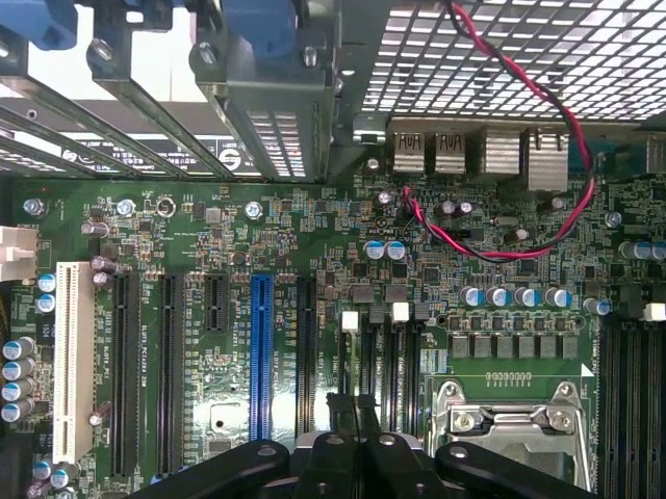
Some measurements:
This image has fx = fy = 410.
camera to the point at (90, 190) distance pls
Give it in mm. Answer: 188 mm.
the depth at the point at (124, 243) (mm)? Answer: 188 mm.
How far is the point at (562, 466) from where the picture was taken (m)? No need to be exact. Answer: 0.19 m.
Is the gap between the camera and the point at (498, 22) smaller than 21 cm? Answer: Yes.
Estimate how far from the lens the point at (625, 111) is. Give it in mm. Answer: 150 mm.
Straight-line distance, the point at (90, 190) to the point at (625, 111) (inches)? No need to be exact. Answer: 9 in.
